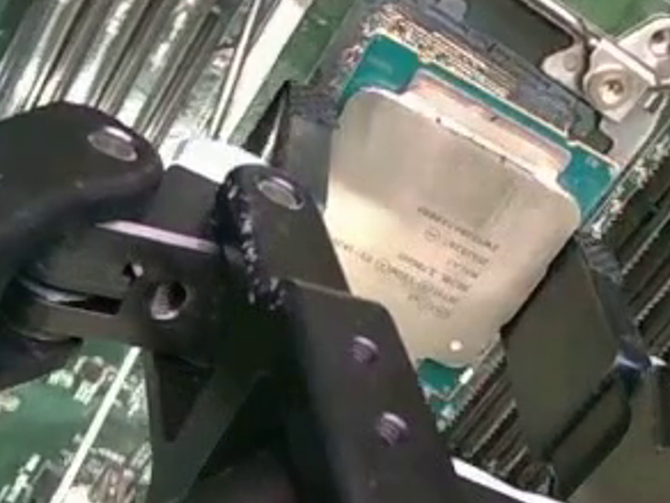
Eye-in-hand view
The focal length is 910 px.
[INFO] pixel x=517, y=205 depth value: 14.5 centimeters.
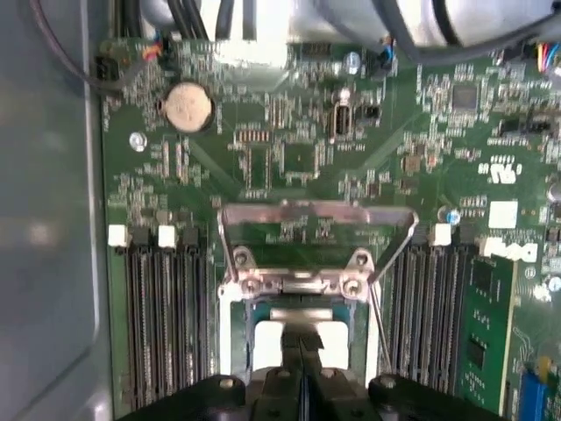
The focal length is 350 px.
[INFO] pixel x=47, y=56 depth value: 12.2 centimeters.
